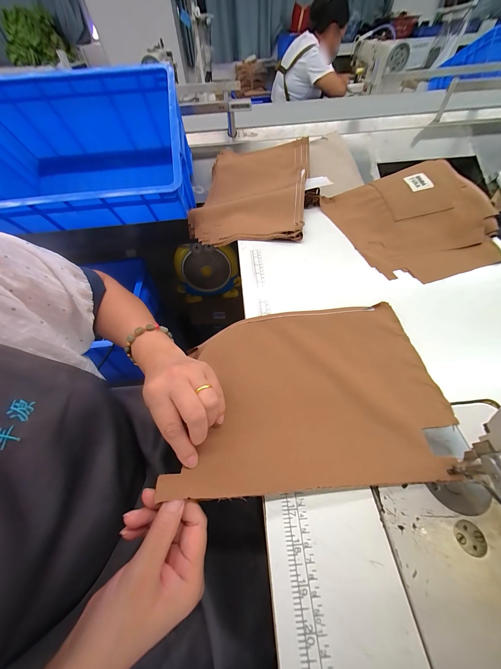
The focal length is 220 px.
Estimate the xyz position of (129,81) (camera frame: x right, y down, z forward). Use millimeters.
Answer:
(-294, -617, 530)

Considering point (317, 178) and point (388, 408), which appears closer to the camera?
point (388, 408)

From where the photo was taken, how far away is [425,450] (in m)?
0.238

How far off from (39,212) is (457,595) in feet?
2.875

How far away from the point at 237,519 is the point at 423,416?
0.309 m

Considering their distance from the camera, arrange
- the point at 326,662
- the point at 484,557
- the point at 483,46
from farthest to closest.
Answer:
the point at 483,46
the point at 484,557
the point at 326,662

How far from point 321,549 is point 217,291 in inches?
32.35

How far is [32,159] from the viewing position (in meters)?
0.658

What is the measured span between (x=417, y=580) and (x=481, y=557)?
0.206 ft

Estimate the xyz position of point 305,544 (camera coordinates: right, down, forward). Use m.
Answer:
(0.051, 0.195, 0.202)

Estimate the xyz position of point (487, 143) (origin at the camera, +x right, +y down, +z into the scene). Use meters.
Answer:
(0.794, -0.637, 0.727)

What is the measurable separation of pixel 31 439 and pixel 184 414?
0.134 metres

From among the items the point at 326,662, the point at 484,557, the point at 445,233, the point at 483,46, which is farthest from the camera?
the point at 483,46

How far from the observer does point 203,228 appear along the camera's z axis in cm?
52.9

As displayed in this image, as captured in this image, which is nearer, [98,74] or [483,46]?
[98,74]

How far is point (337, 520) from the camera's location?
0.210 meters

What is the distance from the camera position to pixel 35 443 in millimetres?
196

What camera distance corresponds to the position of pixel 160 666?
0.270 m

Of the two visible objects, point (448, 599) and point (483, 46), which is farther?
point (483, 46)

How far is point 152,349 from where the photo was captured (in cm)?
29.1

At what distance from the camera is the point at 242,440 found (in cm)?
24.7

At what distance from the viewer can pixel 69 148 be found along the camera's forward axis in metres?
0.653

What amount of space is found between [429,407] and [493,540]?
0.118 metres
